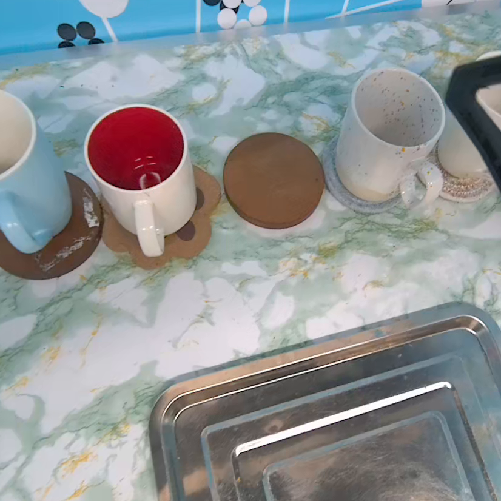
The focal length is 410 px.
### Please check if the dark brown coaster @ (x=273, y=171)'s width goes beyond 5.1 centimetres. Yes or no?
Yes

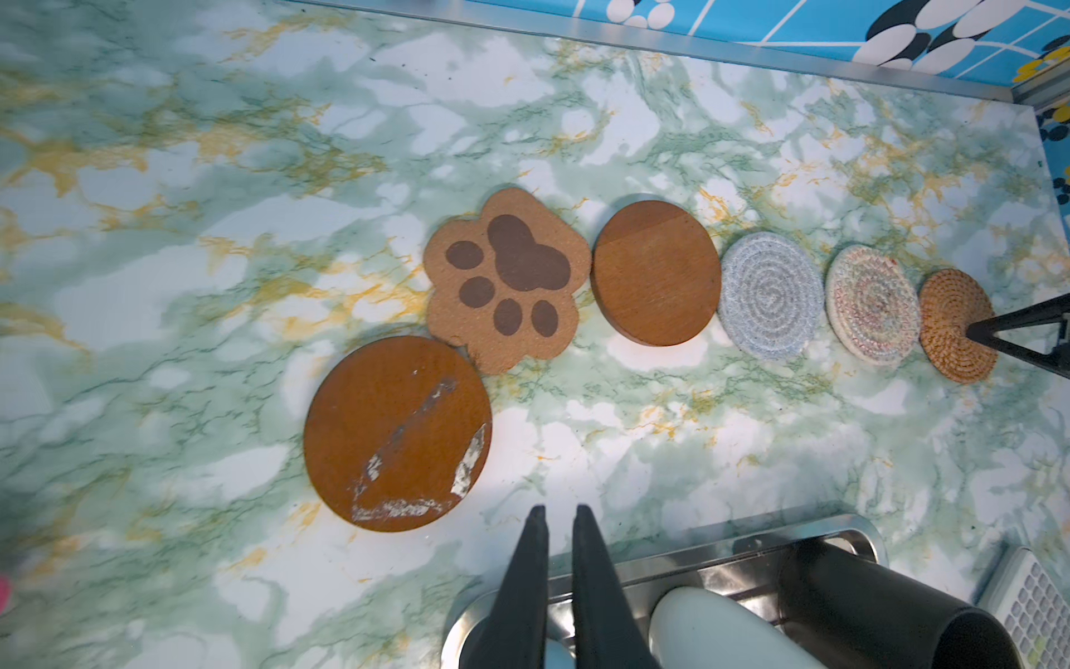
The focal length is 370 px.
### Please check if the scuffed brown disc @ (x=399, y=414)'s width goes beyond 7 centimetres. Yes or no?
Yes

